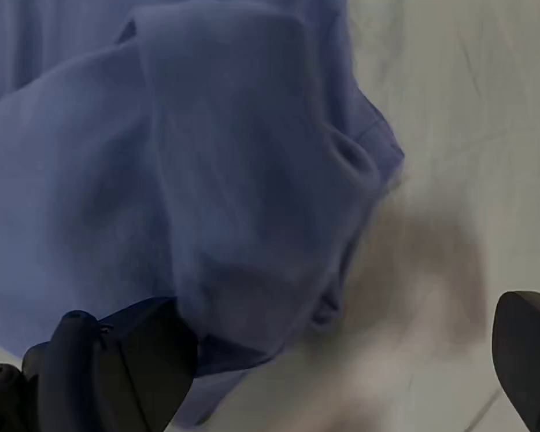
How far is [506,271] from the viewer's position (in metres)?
0.10

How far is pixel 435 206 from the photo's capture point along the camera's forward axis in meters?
0.11

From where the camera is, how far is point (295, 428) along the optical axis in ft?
0.36

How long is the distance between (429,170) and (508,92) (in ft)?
0.18

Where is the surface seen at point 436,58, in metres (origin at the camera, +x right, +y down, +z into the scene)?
(0.072, -0.068, 0.118)

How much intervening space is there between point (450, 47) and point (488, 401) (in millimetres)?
151

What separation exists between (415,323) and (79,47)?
203 mm

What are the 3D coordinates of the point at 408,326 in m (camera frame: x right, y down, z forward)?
(0.046, 0.041, 0.106)

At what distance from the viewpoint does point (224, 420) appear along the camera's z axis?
0.377 ft

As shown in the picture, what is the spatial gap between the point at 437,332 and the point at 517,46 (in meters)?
0.14

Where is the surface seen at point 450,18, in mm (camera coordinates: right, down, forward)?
(84, -93, 120)

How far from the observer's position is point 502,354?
0.08 metres

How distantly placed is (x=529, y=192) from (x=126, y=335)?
0.14 m

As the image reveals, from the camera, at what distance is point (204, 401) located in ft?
0.38

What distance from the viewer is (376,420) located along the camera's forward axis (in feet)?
0.34

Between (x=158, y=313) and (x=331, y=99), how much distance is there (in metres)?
0.10

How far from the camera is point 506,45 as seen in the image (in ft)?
0.37

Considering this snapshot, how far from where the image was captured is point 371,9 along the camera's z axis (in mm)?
128
